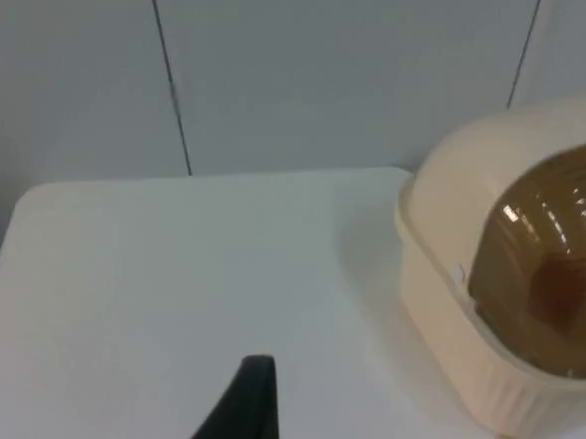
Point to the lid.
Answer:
[556,265]

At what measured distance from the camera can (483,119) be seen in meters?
0.503

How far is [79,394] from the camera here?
0.577m

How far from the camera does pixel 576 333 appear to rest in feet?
1.461

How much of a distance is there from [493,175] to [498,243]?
0.051 meters

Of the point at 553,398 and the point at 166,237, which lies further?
the point at 166,237

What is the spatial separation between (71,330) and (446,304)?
0.376m

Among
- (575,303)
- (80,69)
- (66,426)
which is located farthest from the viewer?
(80,69)

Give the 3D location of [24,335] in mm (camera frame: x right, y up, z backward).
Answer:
(-273, -118, -626)

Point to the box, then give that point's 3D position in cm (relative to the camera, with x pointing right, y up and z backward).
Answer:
(445,326), at (13.5, -9.5, -54.4)

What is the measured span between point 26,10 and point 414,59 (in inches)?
16.21

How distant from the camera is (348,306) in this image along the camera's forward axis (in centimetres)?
64.5

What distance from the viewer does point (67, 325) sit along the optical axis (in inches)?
24.92

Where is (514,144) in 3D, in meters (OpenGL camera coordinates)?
(0.159, 0.054, -0.445)

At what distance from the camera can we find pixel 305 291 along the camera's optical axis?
2.164ft

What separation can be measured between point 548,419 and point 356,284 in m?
0.233

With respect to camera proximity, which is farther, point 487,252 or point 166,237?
point 166,237

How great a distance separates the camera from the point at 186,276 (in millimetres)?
677

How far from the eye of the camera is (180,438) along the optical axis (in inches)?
21.44

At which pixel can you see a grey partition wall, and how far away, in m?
(268, 67), 0.686 m
